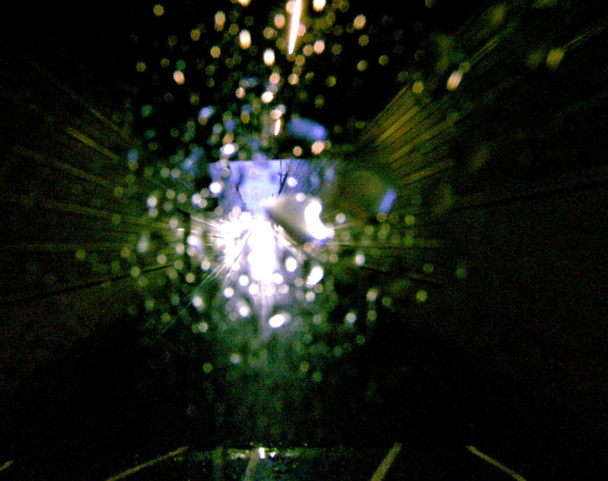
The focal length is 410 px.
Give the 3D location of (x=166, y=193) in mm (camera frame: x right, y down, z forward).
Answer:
(-3627, -1227, 10554)

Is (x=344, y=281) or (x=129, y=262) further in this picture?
(x=344, y=281)

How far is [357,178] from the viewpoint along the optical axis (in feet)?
33.5

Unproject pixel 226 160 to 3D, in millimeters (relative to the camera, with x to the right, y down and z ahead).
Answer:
(-3472, -3557, 18202)

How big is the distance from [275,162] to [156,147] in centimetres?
911

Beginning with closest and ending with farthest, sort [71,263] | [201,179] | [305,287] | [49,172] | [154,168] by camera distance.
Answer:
1. [49,172]
2. [71,263]
3. [154,168]
4. [305,287]
5. [201,179]

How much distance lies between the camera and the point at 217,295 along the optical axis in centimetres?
1043

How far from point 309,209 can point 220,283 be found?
8889 mm

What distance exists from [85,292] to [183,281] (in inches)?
281

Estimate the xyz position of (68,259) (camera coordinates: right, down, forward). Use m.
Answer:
(-3.05, 0.25, 5.08)

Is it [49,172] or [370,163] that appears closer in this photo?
[49,172]

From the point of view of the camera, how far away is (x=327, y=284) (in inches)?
470

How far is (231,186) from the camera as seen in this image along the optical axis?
33.8 metres

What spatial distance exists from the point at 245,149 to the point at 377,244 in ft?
34.7

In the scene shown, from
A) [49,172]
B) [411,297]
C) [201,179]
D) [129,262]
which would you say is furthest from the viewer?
[201,179]

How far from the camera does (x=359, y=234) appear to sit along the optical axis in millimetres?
10065

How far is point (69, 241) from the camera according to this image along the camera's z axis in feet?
16.8

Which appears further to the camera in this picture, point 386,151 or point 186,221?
point 186,221

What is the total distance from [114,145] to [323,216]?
397 inches

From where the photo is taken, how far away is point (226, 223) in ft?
92.0

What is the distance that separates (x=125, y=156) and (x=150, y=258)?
2627mm

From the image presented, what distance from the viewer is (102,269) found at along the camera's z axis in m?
6.23

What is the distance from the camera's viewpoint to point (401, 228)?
703cm
